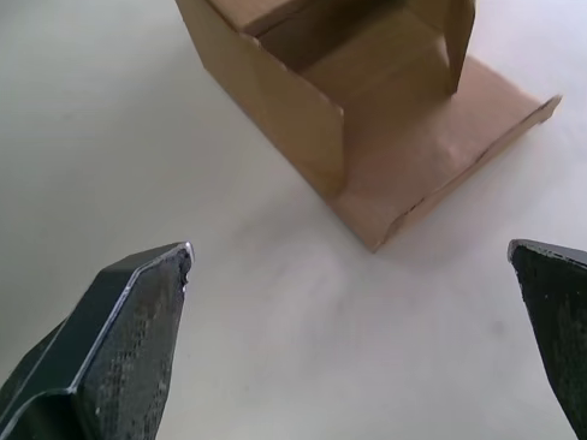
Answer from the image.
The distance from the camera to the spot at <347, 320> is 16 cm.
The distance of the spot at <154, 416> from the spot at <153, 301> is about 2 cm.
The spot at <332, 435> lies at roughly 15 cm from the camera.
